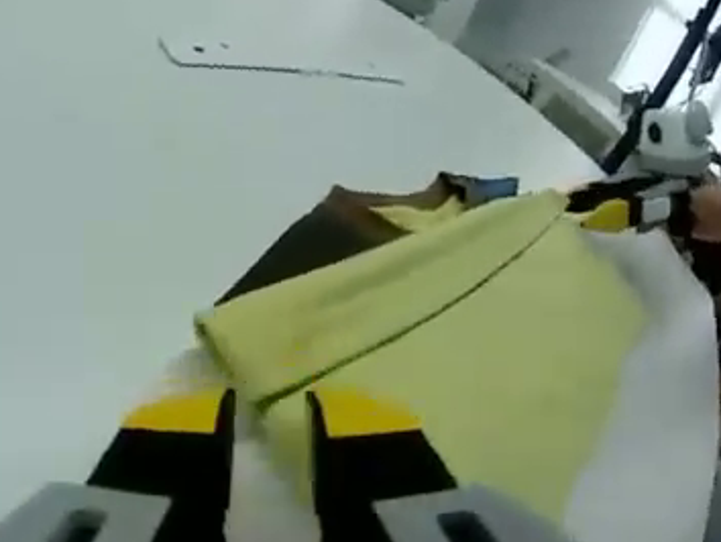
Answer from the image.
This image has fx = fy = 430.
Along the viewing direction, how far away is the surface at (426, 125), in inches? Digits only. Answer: 16.4
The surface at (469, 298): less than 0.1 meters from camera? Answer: No
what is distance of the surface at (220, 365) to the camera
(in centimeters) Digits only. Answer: 14.8
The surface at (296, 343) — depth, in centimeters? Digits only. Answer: 16.1
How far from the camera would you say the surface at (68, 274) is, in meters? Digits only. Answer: 0.148
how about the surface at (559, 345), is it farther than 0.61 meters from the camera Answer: No
